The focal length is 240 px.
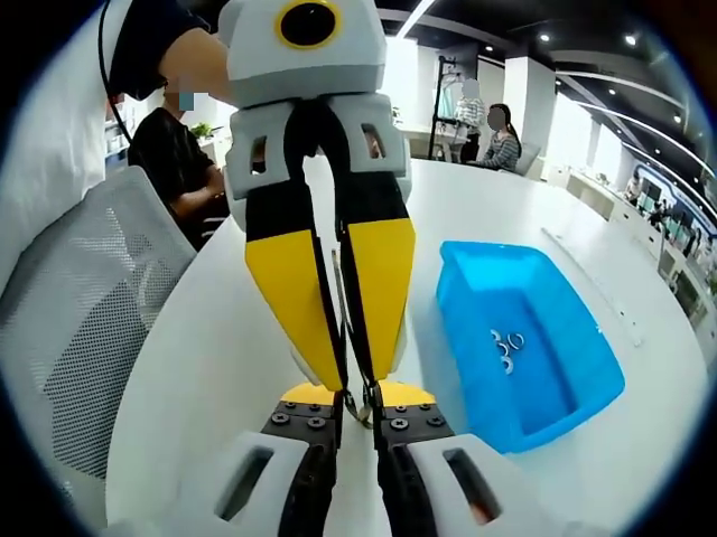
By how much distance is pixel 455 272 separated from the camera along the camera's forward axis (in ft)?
0.53

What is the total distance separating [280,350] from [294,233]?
12.6 centimetres

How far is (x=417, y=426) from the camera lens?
6.8 cm

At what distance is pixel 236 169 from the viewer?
0.08m

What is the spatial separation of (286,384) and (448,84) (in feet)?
6.79

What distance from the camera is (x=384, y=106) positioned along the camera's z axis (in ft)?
0.31

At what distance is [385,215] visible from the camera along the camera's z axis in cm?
7.2

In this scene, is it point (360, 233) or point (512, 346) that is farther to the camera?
point (512, 346)

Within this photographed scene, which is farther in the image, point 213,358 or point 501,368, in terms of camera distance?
point 213,358

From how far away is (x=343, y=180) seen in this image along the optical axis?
0.253 ft

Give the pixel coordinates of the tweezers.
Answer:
(355, 410)

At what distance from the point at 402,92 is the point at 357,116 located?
14.393ft

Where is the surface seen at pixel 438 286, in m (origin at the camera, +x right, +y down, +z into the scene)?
(0.070, 0.012, 0.203)

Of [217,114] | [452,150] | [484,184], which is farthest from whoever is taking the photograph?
[217,114]

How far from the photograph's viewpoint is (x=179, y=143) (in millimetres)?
518

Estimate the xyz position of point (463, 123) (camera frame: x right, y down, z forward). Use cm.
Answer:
(81.8, -119.2, 147.4)

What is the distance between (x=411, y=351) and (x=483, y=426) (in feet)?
0.26

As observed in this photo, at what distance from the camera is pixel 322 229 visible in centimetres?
30.3
